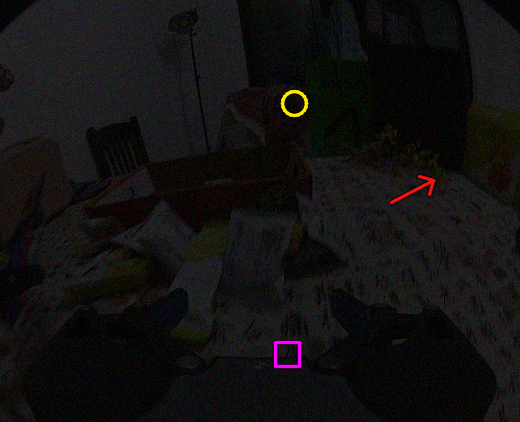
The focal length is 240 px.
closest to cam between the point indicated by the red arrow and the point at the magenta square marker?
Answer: the point at the magenta square marker
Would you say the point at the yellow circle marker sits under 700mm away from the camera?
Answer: no
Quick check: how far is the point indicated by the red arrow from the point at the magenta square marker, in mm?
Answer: 477mm
